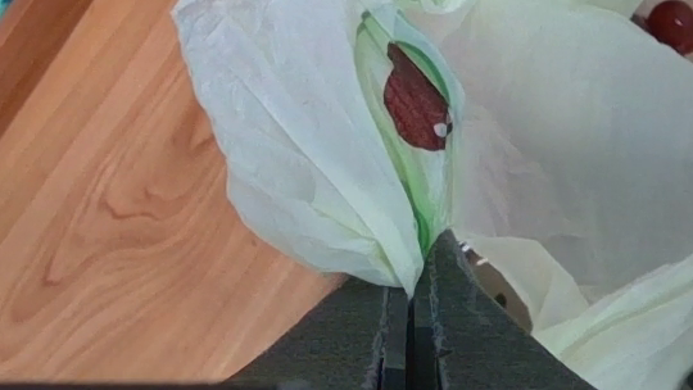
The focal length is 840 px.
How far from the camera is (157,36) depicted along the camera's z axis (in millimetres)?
369

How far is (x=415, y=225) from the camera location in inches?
5.06

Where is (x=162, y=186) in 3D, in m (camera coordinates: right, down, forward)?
(-0.079, -0.004, 0.369)

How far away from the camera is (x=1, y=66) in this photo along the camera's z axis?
1.092 ft

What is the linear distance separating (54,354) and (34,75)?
12.0 centimetres

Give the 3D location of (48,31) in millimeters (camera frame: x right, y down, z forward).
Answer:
(-122, -68, 349)

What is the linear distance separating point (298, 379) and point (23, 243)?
0.322 m

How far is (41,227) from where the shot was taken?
0.372 m

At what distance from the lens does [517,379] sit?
7.9cm

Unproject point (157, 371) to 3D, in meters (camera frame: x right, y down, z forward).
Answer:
(-0.080, 0.075, 0.371)

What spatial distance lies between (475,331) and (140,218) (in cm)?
29.6

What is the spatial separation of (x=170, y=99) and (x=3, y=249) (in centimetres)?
9.6

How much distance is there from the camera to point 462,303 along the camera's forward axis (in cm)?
10.2

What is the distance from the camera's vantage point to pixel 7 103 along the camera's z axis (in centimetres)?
35.7

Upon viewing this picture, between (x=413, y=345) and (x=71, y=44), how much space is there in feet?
1.037

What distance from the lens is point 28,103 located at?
0.371m

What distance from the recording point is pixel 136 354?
1.217ft

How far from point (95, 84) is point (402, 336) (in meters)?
0.306
